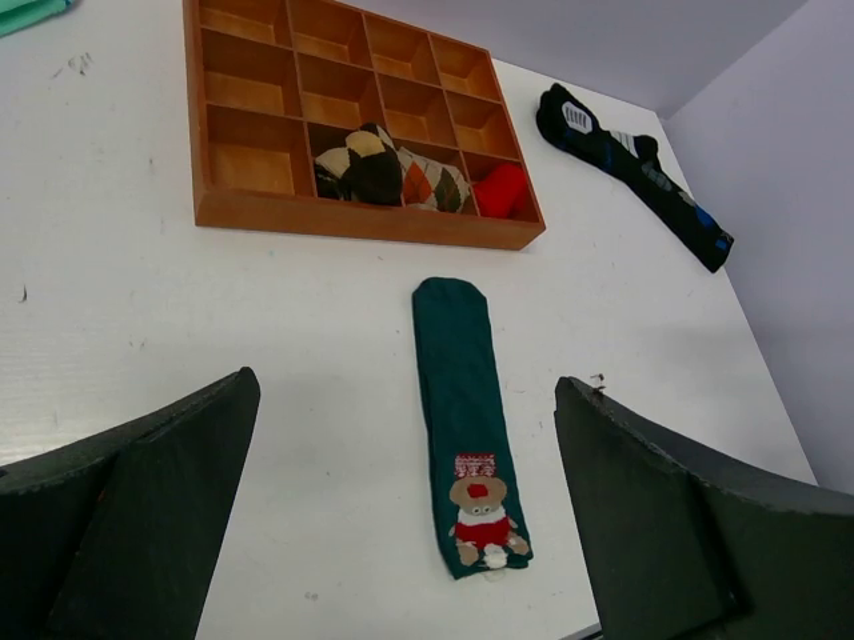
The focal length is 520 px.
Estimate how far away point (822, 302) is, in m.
0.73
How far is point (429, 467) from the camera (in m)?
0.44
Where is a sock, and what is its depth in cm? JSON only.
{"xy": [482, 532], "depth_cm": 42.6}
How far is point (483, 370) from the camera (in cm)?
49.3
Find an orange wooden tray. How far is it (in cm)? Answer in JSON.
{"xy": [286, 74], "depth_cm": 50.2}
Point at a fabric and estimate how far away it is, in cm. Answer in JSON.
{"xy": [627, 156], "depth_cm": 77.1}
